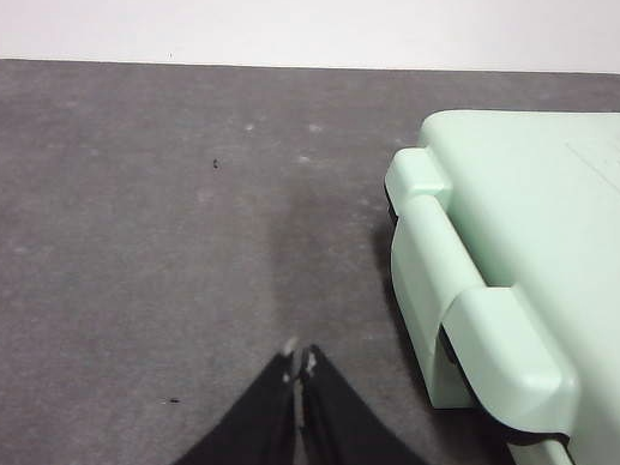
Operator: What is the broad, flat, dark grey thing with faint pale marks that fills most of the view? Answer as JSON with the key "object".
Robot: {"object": "tabletop"}
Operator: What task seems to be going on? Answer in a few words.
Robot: Unclear; nothing is being held
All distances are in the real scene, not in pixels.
Operator: distance from point (138, 156) to point (529, 308)? Reply in plain English.
Robot: Around 0.356 meters.
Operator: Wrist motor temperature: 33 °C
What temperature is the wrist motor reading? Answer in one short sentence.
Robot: The wrist motor is reading 33 °C.
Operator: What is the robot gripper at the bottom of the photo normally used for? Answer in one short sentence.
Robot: It is used to grasp and move objects.
Operator: Estimate, in the real 3D scene, the distance from point (82, 177) to the spot near (553, 270). Reply in plain English.
Robot: Estimated: 0.350 meters.
